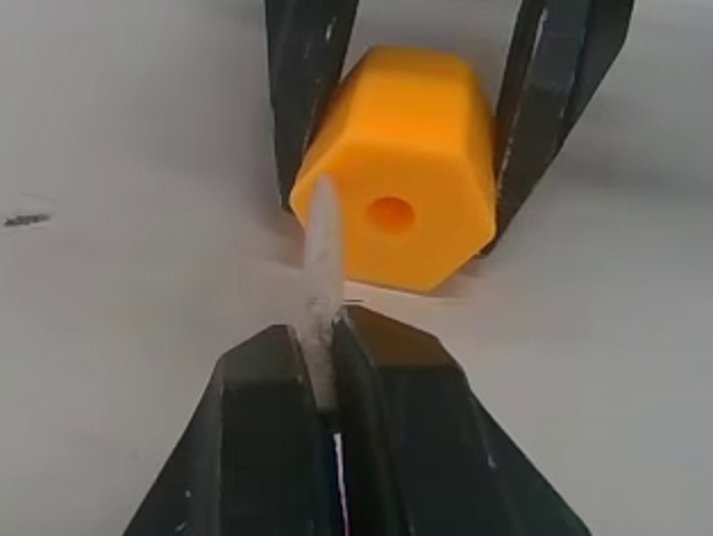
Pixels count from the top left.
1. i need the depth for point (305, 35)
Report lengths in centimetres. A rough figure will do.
Around 15 cm.
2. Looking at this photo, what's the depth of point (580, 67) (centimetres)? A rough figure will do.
Around 15 cm.
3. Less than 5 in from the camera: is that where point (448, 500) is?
Yes.
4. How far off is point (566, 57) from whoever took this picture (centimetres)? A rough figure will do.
Around 15 cm.
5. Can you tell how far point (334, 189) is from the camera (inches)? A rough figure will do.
Around 6 in.
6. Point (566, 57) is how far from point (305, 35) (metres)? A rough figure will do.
Around 0.04 m.
